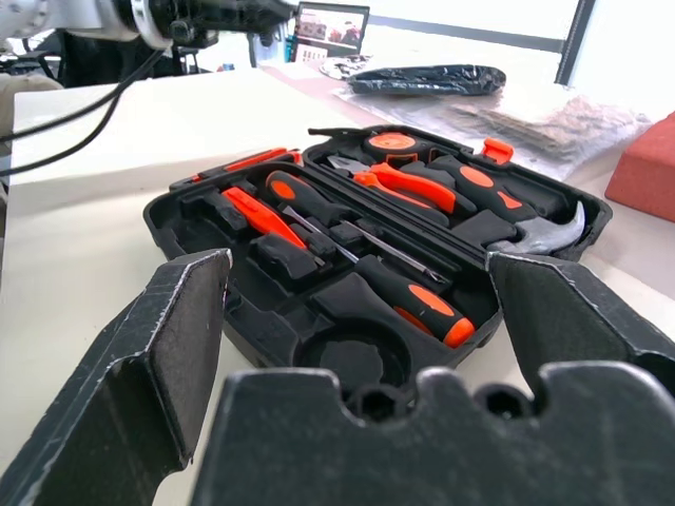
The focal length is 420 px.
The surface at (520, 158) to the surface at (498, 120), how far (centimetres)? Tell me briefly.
About 7.5 cm, straight-line.
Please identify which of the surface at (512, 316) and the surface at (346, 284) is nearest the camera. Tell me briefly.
The surface at (512, 316), by the look of it.
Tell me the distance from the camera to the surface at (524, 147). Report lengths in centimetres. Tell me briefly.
Maybe 47.0 cm.
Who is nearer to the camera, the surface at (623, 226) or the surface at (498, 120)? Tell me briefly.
Should be the surface at (623, 226).
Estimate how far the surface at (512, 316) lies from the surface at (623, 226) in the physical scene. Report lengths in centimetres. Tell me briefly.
Around 34.0 cm, point to point.
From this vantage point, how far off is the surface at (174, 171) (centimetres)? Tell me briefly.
Depth: 42.1 cm.
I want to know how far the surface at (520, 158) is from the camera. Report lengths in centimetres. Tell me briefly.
44.9 cm, roughly.
